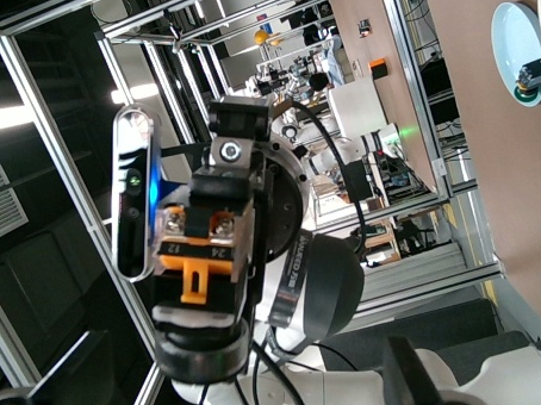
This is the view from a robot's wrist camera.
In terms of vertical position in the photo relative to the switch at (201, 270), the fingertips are further down.
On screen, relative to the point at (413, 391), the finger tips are higher.
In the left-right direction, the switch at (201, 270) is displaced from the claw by 0.012 m left.
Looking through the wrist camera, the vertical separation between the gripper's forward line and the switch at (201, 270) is 0.036 m up.
